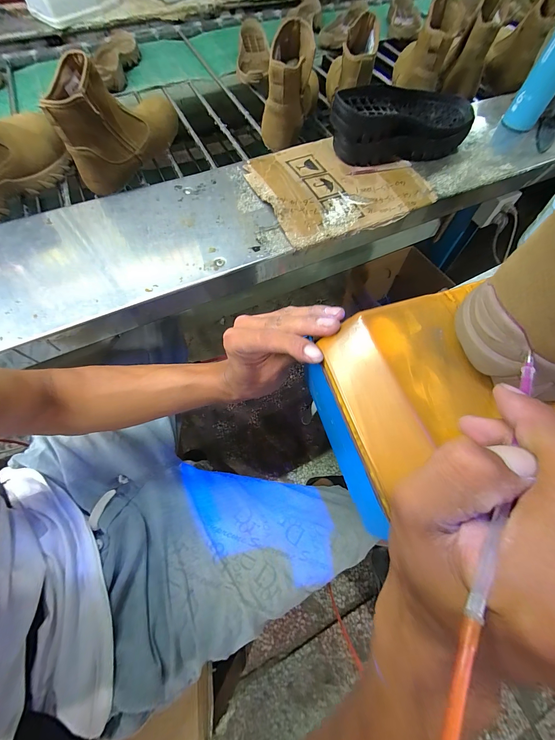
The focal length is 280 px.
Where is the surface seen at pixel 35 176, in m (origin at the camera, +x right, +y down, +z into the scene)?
(-0.430, -0.349, 0.509)

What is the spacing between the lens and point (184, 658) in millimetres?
359

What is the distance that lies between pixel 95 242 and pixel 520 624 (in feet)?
1.86

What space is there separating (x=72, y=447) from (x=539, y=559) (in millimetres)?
506

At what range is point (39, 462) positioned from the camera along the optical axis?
410 millimetres

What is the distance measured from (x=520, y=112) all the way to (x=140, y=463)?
97.8cm

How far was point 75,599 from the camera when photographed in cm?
32.2

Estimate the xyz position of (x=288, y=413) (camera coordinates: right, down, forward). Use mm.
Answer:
(46, 159, 1053)

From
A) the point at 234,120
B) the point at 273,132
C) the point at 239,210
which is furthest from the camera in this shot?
the point at 234,120

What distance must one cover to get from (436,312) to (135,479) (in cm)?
45.6

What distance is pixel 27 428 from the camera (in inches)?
12.53

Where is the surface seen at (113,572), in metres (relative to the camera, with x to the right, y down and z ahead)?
(-0.192, 0.238, 0.353)

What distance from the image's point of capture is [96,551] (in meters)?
0.35

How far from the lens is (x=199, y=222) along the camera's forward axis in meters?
0.45

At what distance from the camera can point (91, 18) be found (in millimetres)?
814

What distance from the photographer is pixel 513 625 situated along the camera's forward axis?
0.275ft

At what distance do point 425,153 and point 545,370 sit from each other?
1.805 ft

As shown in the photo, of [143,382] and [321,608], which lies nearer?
[143,382]

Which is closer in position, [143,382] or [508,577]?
[508,577]

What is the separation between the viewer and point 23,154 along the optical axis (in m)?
0.50

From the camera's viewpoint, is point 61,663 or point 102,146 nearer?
point 61,663

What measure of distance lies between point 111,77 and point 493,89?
0.97 metres

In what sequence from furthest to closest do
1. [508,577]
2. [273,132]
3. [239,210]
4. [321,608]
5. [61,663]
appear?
[321,608], [273,132], [239,210], [61,663], [508,577]
